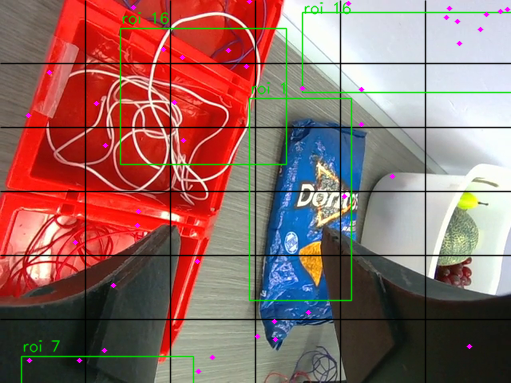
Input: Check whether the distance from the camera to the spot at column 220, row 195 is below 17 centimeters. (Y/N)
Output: N
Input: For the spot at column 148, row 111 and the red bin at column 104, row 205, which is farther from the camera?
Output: the spot at column 148, row 111
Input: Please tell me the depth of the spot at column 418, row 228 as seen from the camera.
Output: ~46 centimeters
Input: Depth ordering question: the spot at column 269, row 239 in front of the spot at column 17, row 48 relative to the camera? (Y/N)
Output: N
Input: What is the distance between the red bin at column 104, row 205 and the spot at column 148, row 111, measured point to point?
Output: ~12 centimeters
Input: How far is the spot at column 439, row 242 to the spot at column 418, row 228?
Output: ~4 centimeters
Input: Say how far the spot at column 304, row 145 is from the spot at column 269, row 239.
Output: ~13 centimeters
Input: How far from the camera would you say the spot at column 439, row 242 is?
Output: ~43 centimeters
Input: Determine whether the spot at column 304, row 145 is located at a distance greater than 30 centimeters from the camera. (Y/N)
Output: Y
